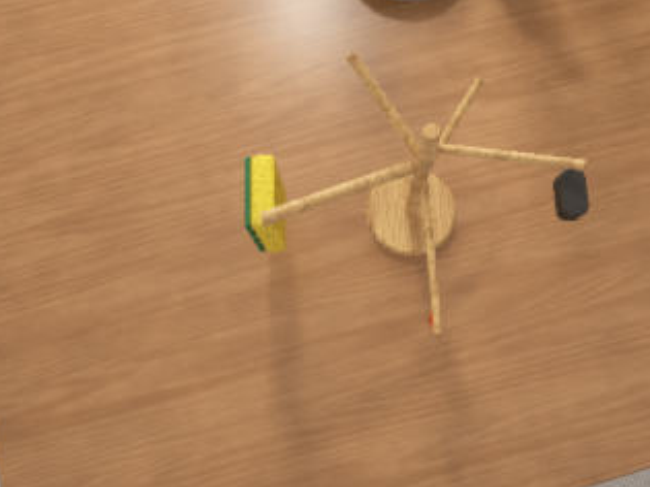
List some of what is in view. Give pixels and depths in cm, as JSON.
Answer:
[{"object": "sponge", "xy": [263, 201], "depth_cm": 65.0}, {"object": "plug", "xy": [570, 195], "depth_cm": 56.2}]

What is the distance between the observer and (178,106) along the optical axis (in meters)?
0.861

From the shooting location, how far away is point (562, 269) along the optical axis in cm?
79.3

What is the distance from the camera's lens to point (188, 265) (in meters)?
0.815

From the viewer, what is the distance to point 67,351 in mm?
800

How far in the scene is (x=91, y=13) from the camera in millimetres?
895

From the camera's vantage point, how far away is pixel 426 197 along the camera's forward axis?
642 mm
